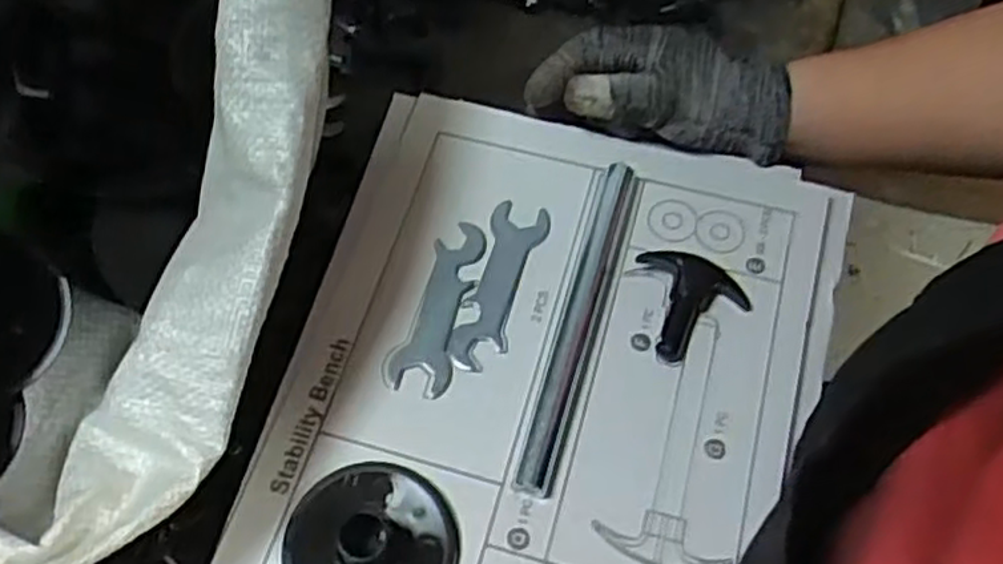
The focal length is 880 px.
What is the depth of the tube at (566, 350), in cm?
40.9
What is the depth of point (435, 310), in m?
0.422
